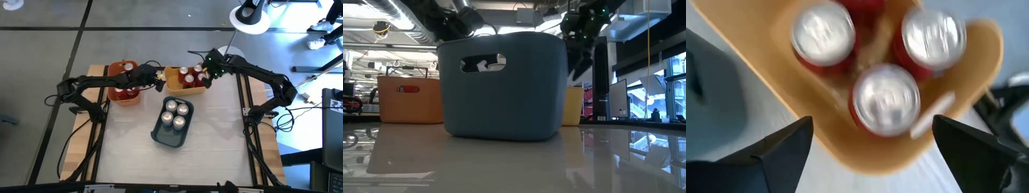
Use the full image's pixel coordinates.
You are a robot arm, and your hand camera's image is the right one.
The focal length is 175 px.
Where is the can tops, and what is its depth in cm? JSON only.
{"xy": [884, 99], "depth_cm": 15.2}
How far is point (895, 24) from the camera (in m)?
0.265
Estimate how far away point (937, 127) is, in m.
0.101
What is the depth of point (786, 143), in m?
0.074
